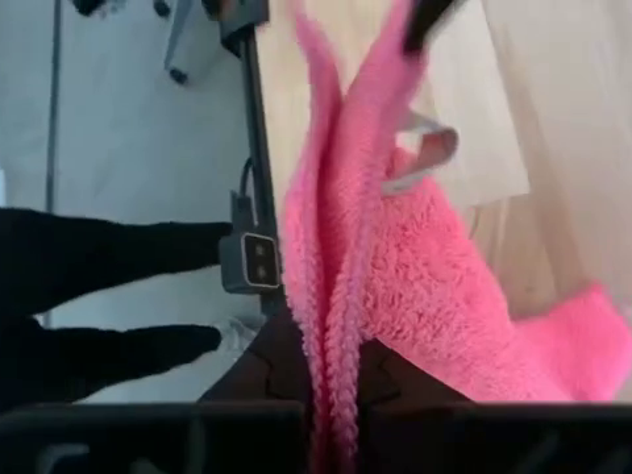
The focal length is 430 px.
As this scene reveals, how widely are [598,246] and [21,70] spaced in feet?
10.332

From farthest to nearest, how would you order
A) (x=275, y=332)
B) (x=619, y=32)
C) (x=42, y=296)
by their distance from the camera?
(x=42, y=296) > (x=619, y=32) > (x=275, y=332)

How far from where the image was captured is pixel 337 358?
0.076m

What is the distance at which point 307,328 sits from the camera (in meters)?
0.084

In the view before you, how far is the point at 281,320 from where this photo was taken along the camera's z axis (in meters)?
0.088

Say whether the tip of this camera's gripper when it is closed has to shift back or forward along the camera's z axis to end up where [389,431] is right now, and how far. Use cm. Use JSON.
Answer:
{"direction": "back", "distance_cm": 5.4}

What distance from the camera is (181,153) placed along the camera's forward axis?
1.639 metres

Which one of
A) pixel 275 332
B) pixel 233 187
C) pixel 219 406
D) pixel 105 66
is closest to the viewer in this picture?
pixel 219 406

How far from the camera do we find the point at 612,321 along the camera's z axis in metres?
0.255

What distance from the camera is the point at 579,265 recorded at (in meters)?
0.271

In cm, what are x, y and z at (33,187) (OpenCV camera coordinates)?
(-154.4, -27.1, 215.2)

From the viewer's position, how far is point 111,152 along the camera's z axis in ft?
6.138

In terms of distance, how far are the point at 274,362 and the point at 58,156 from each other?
2.466 m

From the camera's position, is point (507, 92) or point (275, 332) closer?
point (275, 332)

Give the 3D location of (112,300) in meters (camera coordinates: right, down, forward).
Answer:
(-0.829, 0.261, 1.640)

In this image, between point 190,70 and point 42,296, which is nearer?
point 42,296

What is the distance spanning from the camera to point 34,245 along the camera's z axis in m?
0.667

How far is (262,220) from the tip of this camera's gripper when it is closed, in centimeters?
28.0

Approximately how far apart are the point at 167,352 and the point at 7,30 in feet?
9.610

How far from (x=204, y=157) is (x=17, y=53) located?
1981mm

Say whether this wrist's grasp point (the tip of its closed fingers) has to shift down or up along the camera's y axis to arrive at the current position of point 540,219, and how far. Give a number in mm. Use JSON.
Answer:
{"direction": "up", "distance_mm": 30}

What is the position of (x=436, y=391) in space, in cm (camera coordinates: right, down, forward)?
(1.7, 2.2, 6.2)

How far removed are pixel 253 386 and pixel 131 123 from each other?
6.656 ft

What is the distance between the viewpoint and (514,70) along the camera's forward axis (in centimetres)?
30.5

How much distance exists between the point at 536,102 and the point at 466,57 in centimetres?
6.1

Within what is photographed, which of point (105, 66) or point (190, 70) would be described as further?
point (105, 66)

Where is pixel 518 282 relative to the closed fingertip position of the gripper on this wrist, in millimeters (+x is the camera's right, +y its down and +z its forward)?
(129, 10, 175)
